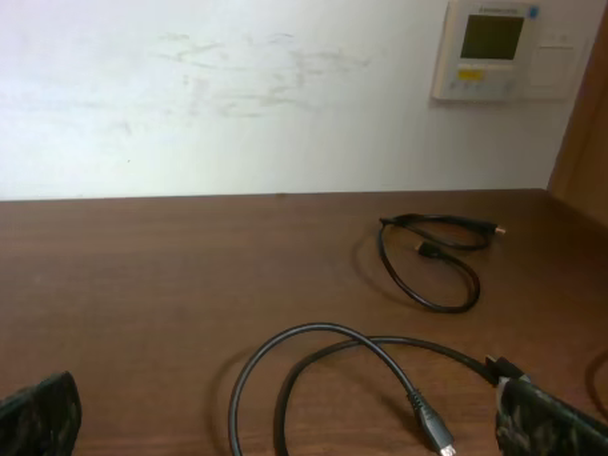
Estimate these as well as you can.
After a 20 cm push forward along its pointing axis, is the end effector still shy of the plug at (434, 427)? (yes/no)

No

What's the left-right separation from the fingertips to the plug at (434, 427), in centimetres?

Right: 9.3 cm

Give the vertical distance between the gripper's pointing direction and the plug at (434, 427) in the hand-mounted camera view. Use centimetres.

Down: 16.1 cm

